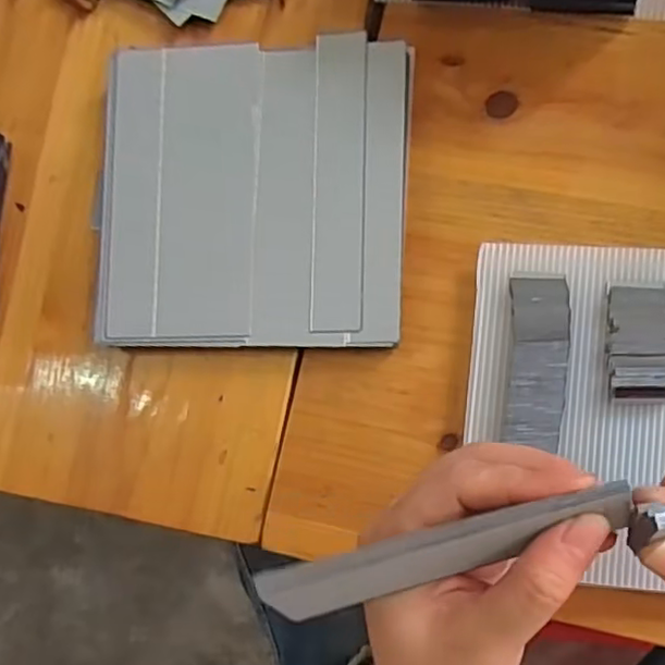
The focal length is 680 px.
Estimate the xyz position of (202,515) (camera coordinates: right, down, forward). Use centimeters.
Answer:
(-6.6, 9.6, 35.5)

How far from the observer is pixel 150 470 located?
36.8cm

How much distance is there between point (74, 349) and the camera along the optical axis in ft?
1.318

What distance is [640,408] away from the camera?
296mm

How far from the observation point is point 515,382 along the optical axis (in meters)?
0.313

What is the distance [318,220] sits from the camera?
1.203ft

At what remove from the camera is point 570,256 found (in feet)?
1.073

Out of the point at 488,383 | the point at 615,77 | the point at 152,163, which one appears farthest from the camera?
the point at 152,163

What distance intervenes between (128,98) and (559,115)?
0.225 m

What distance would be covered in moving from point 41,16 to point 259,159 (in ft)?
0.543

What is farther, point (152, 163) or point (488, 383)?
point (152, 163)

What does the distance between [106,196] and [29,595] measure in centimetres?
110.1

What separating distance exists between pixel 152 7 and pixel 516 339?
0.278 meters

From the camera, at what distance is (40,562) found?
1.274 m

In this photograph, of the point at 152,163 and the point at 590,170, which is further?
the point at 152,163

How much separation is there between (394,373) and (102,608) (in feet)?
3.536

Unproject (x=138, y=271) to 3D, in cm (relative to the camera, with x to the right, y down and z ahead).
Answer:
(-9.7, -2.8, 38.3)

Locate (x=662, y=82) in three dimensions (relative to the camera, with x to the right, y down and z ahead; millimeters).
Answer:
(168, -125, 350)

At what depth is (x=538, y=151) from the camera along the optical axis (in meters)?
0.359

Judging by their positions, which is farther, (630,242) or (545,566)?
(630,242)

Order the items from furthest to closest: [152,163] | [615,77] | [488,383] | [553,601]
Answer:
[152,163]
[615,77]
[488,383]
[553,601]

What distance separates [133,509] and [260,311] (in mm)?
124

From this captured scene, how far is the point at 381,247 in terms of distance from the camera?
35.4 centimetres
